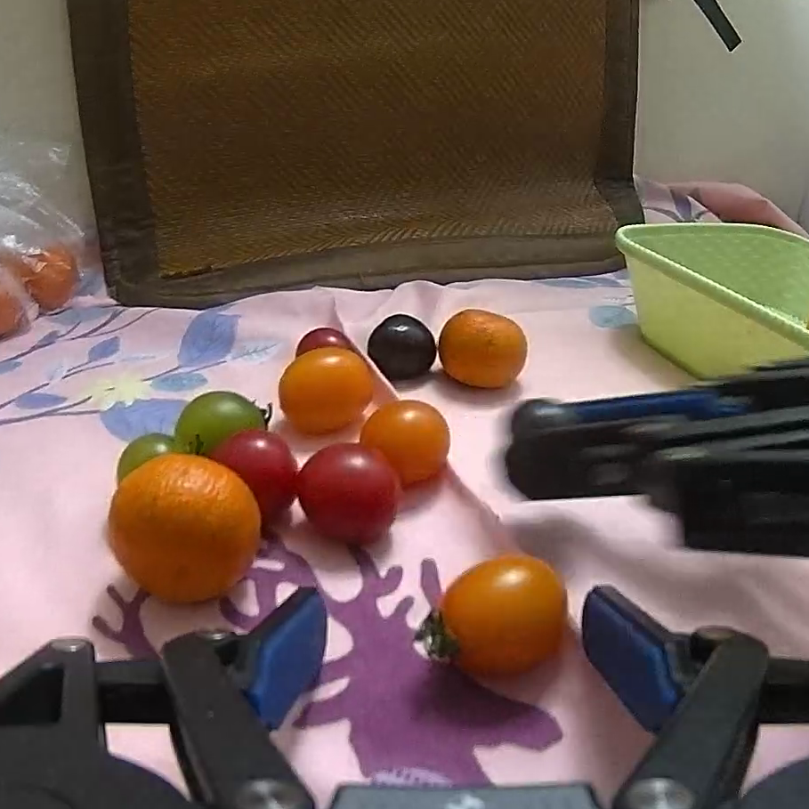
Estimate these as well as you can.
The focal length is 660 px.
With the origin at the orange at x=182, y=523 and x increasing to the left in the image, is the red tomato at x=351, y=491's x coordinate negative or positive?
negative
If paper is unrolled rightward across the image from beyond both, which of the red tomato at x=351, y=491 or the orange at x=182, y=523 vanishes under it second?
the red tomato
Suppose the green tray at x=726, y=298 gets nudged to the left in the picture; would it end up more centred?
yes
